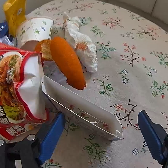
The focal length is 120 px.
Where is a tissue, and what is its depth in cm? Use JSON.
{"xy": [82, 44], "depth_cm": 18.0}
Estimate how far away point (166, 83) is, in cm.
19.1
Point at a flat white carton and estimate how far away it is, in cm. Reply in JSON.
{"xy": [82, 108], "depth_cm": 11.5}
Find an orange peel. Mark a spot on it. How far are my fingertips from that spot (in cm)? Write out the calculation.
Where the fingertips would meet: pixel (102, 116), depth ≈ 12.9 cm
Orange peel: pixel (67, 61), depth ≈ 12.9 cm
Ahead = object depth - fingertip depth = 12.9 - 12.9 = 0.0 cm
Right of the fingertips ≈ -3.9 cm
Down from the fingertips ≈ -6.0 cm
Total distance = √(ahead² + right² + down²) = √(0.0² + (-3.9)² + (-6.0)²) = 7.2 cm
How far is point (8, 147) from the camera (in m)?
0.057
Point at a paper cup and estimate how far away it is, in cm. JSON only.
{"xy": [34, 30], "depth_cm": 16.6}
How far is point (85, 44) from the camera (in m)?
0.179
